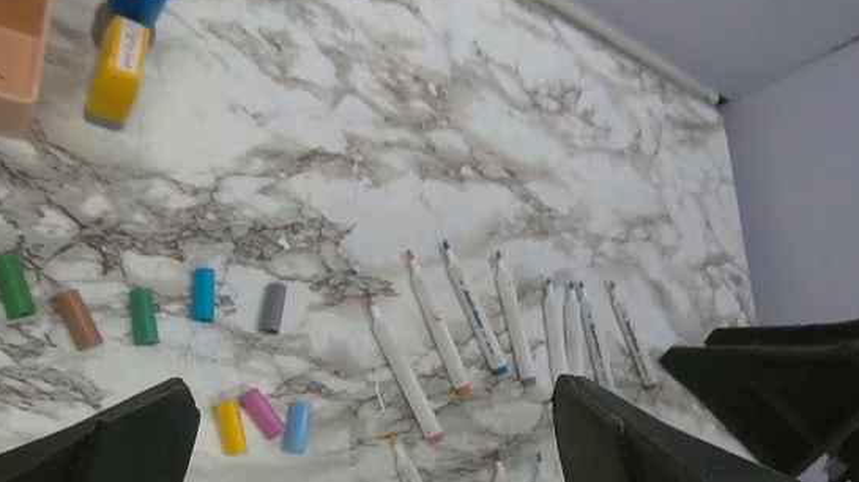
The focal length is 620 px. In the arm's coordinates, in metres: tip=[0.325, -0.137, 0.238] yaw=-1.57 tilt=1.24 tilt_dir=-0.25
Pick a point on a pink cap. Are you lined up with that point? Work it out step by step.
Pink cap: pixel (268, 422)
Spot straight below the gripper: (144, 448)
Error right in the image ≈ 0.066 m
Error up in the image ≈ 0.016 m
Image right, in the arm's axes = (cos(yaw), sin(yaw)) = (cos(-1.57), sin(-1.57)) = (0.001, -1.000)
Image up, in the arm's axes = (-sin(yaw), cos(yaw)) = (1.000, 0.001)
Move = error right × image right + error up × image up = 0.066 × (0.001, -1.000) + 0.016 × (1.000, 0.001) = (0.016, -0.066) m
New position = tip + move = (0.325, -0.137) + (0.016, -0.066) = (0.341, -0.203) m
Distance to move = √(0.016² + (-0.066)²) = 0.068 m
Lined up (within 0.02 m)? 0.068 ≥ 0.02, so no
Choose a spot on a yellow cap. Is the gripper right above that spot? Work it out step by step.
Yellow cap: pixel (227, 411)
Spot straight below the gripper: (144, 448)
Error right in the image ≈ 0.042 m
Error up in the image ≈ 0.021 m
Image right, in the arm's axes = (cos(yaw), sin(yaw)) = (cos(-1.57), sin(-1.57)) = (0.001, -1.000)
Image up, in the arm's axes = (-sin(yaw), cos(yaw)) = (1.000, 0.001)
Move = error right × image right + error up × image up = 0.042 × (0.001, -1.000) + 0.021 × (1.000, 0.001) = (0.021, -0.042) m
New position = tip + move = (0.325, -0.137) + (0.021, -0.042) = (0.346, -0.179) m
Distance to move = √(0.021² + (-0.042)²) = 0.047 m
Lined up (within 0.02 m)? 0.047 ≥ 0.02, so no
